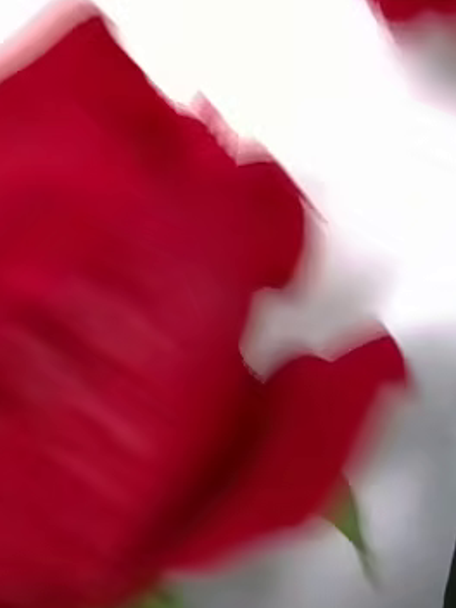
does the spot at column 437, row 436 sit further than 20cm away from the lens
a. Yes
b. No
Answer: b. No
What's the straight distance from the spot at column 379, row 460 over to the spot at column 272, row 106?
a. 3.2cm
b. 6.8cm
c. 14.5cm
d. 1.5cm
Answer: b. 6.8cm
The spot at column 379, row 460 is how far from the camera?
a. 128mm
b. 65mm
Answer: a. 128mm
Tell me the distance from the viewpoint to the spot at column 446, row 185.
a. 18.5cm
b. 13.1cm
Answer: b. 13.1cm
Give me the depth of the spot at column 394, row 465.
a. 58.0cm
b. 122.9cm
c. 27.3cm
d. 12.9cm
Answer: d. 12.9cm
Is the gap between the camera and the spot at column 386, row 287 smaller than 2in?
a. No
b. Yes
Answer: a. No
